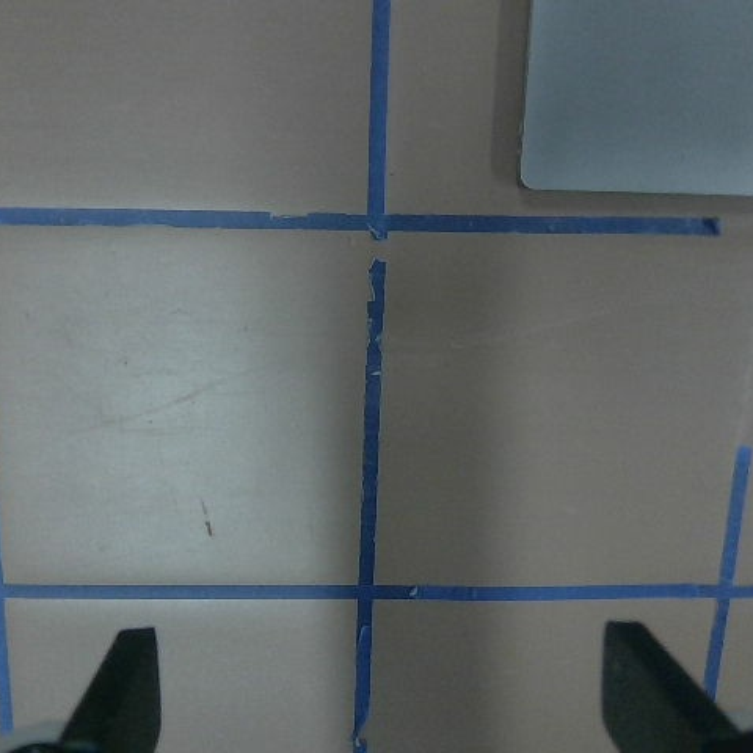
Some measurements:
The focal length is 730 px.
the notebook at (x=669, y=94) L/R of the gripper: Right
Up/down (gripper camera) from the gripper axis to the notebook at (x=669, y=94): Up
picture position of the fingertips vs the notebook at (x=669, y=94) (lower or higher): Lower
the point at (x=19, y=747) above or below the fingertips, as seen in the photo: Below
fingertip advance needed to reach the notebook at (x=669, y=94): 28.0 cm
